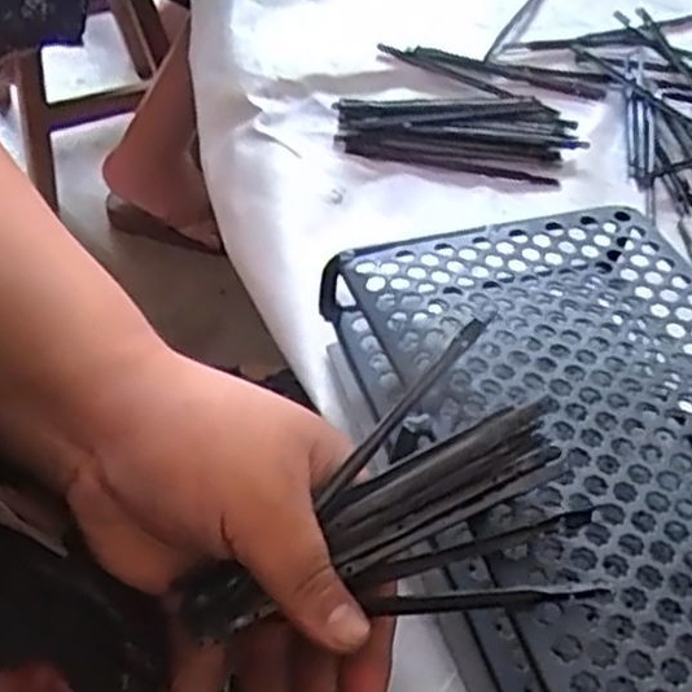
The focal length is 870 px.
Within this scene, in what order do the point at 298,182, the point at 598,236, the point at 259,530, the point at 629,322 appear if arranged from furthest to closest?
the point at 298,182
the point at 598,236
the point at 629,322
the point at 259,530

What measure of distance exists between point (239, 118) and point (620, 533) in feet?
1.297

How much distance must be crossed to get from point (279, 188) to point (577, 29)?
0.291m

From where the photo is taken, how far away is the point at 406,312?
1.121ft

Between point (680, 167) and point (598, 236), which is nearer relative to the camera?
point (598, 236)

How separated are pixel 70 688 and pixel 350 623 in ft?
0.292

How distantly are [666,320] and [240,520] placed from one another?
19.5 centimetres

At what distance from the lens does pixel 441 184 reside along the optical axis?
0.534 metres

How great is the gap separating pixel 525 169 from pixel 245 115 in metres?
0.181

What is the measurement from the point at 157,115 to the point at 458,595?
98.5 cm

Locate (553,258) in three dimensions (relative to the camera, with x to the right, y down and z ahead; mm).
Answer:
(89, -37, 371)

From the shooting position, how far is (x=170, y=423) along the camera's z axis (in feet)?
0.895

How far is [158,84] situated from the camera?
113.3 cm

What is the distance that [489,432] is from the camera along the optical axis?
27.7 cm

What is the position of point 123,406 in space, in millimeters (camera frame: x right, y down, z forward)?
(-70, 19, 278)

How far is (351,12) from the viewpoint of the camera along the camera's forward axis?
648 mm

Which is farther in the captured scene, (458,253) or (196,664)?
(458,253)

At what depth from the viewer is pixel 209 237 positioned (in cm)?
112.9

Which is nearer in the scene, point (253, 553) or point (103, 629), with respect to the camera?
point (253, 553)

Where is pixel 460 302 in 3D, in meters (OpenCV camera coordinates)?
(0.045, -0.017, 0.342)

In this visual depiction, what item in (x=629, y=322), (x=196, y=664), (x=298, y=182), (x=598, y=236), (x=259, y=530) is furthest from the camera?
(x=298, y=182)

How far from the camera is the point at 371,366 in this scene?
37.1 cm

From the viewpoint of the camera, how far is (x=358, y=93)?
57.5 cm
